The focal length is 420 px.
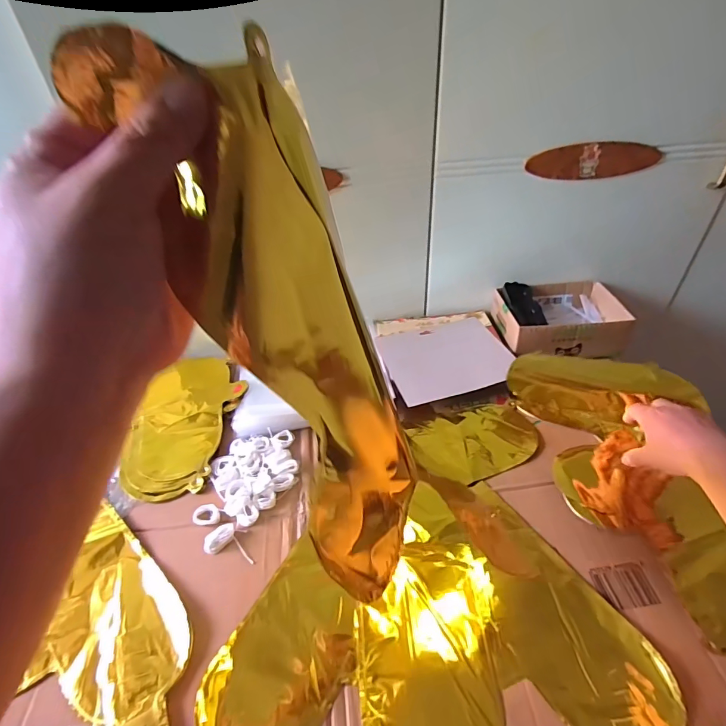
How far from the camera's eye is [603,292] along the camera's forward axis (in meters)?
0.731

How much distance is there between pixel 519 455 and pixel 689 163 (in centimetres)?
50.5

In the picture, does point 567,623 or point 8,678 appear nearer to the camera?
point 8,678

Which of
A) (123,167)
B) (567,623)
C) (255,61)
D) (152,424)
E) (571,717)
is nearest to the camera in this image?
(123,167)

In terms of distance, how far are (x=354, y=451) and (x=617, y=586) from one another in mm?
367

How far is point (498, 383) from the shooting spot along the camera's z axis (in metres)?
0.649

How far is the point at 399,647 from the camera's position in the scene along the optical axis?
0.397 meters

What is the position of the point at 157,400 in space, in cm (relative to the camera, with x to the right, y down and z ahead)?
(-34.2, 6.2, 69.8)

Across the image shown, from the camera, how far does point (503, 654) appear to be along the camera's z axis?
390mm

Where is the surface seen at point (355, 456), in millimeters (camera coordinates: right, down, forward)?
(-4, 55, 244)

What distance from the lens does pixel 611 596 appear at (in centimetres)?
42.2

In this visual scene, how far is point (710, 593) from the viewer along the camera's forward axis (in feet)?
1.401

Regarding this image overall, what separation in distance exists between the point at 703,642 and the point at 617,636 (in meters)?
0.079

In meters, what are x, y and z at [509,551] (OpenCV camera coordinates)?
(0.160, 0.204, 0.457)

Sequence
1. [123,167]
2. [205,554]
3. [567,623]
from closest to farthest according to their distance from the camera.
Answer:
[123,167], [567,623], [205,554]

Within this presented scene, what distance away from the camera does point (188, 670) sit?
385 mm

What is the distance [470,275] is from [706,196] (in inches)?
14.69

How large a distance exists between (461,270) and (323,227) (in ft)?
1.849

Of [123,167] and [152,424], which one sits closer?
[123,167]

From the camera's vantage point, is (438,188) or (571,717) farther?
(438,188)

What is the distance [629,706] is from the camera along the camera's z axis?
356 mm

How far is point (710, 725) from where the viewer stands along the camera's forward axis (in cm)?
34.8

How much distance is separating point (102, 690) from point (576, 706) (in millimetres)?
418
